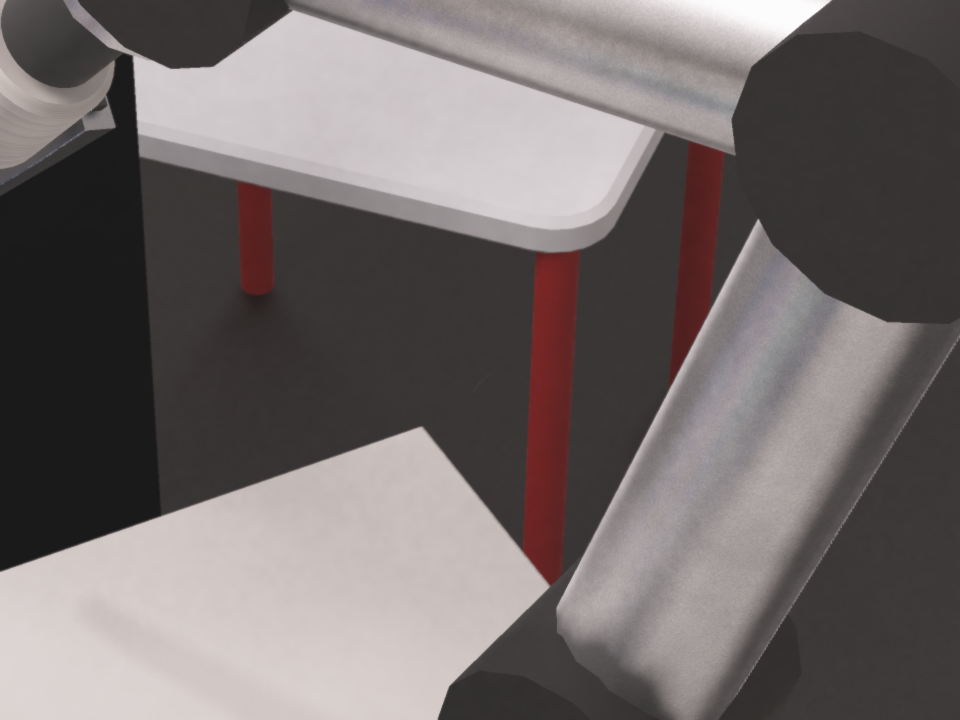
The distance between the camera and the surface at <919, 187> comes out to 32.6 inches.
Measured point to point, the surface at <610, 636> and the surface at <450, 707> are 3.2 inches apart.
The camera is separated from the surface at <196, 234> by 104.3 inches.
Of the surface at <899, 227> and the surface at <610, 636>, the one farther from the camera is the surface at <610, 636>.
The distance from the camera to the surface at <73, 106> is 44.1 inches.
Comparing how far the surface at <519, 609> and the surface at <450, 707> are from the camera, the nearer is the surface at <450, 707>.
The surface at <519, 609> and the surface at <196, 234> sit about 53.9 inches from each other.
